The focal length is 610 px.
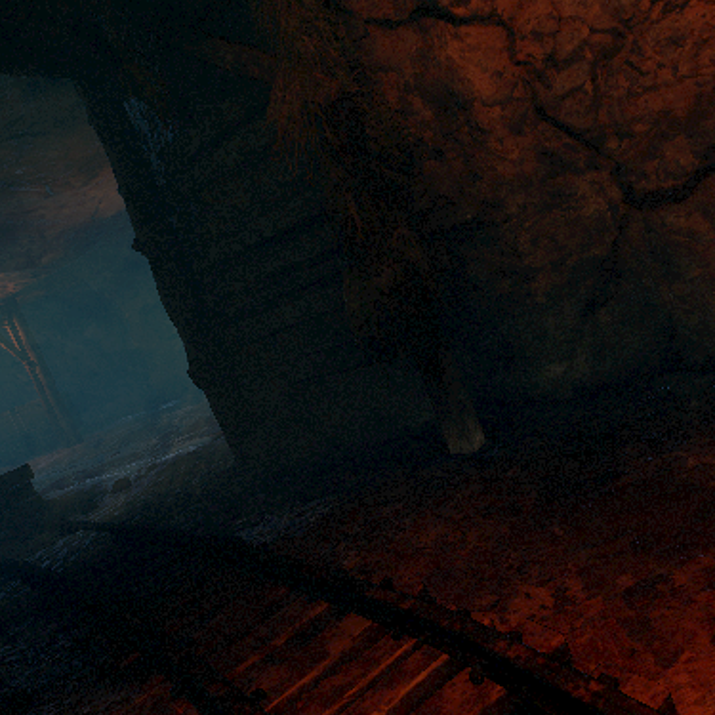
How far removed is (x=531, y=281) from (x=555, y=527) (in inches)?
86.0

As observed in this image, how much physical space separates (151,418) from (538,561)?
16.3 meters

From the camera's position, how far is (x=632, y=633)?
2116mm

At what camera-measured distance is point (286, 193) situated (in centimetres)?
564

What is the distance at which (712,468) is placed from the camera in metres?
3.03

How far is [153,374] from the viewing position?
22013mm

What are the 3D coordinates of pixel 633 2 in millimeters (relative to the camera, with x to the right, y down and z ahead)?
(1640, -2090, 3566)

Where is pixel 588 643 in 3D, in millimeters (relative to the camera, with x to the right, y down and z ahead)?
(858, 1061, 2178)

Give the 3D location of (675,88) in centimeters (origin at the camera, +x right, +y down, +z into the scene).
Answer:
(195, -164, 366)

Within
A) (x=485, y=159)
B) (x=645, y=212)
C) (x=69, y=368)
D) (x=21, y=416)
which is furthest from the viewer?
(x=69, y=368)

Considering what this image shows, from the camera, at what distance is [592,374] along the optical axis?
478 cm

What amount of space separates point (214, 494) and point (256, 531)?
158 centimetres

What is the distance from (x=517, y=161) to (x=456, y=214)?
0.55m

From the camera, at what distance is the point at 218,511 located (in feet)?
18.4

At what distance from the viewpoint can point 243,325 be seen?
621cm

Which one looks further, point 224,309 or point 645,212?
point 224,309

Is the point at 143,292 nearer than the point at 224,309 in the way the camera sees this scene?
No

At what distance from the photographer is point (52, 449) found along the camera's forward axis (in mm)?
21380

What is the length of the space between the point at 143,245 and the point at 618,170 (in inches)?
172

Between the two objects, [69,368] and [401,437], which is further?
[69,368]

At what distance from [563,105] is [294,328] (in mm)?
3203

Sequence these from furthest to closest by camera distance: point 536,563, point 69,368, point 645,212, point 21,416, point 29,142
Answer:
1. point 69,368
2. point 21,416
3. point 29,142
4. point 645,212
5. point 536,563

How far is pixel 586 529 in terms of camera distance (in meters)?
2.99
